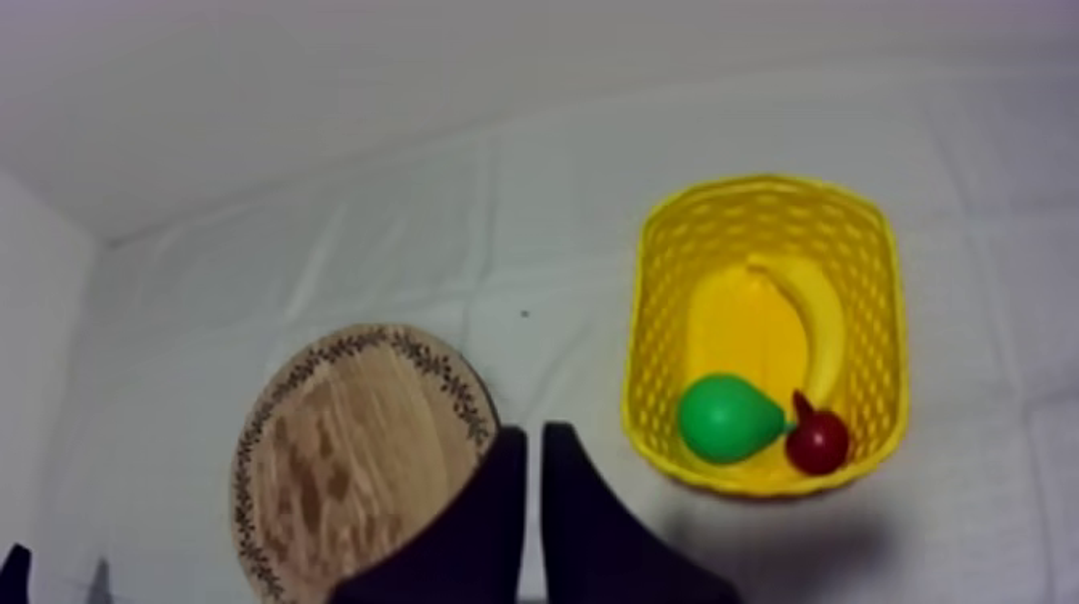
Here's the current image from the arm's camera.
Width-wise, the green pear comes in at 64 millimeters.
The actual distance between the small red fruit located at (816, 439) and the banana located at (810, 328) is close to 95 millimeters.
For the banana versus the small red fruit, closer to the camera is the small red fruit.
